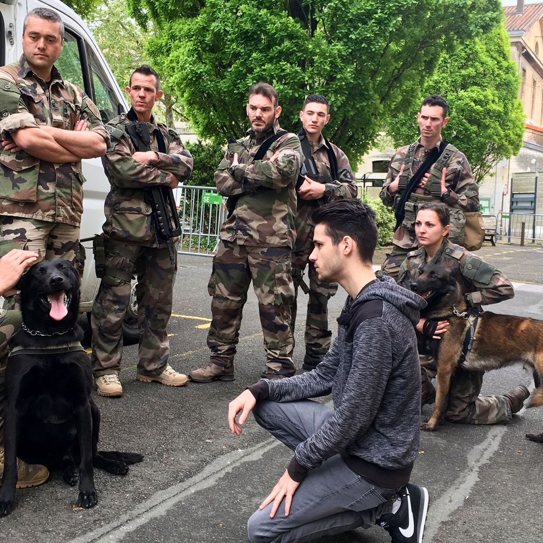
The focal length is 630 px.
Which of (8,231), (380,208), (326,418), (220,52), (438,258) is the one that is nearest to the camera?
(326,418)

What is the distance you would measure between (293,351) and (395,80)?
9.33 m

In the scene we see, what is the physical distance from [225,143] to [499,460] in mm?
11094

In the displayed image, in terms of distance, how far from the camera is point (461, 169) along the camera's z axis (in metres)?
5.32

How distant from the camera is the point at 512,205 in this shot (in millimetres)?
35562

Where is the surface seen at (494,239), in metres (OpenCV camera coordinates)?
(9.00, -1.30, 25.33)

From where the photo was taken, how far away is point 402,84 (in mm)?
13680

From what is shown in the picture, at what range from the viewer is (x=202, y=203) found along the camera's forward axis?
13.0 m

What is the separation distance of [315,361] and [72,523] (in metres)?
3.08

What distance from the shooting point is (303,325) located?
24.9ft

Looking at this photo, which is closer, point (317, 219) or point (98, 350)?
point (317, 219)

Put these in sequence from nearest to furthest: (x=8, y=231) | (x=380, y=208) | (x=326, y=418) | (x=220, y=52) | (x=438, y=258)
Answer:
(x=326, y=418), (x=8, y=231), (x=438, y=258), (x=220, y=52), (x=380, y=208)

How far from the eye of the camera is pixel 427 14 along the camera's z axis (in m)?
12.5

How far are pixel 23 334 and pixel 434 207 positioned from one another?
2846 mm

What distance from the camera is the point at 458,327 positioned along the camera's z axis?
14.2 ft

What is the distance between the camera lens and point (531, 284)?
40.5ft

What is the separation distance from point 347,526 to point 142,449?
1510 millimetres

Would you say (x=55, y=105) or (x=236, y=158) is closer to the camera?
(x=55, y=105)

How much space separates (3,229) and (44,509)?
1675mm

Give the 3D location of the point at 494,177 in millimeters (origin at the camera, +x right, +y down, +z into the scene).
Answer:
(12438, -5230, 35000)

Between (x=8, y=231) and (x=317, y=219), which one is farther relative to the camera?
(x=8, y=231)

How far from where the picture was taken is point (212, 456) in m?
3.64

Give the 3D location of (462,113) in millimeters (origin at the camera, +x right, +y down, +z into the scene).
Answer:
(7615, -6300, 25031)
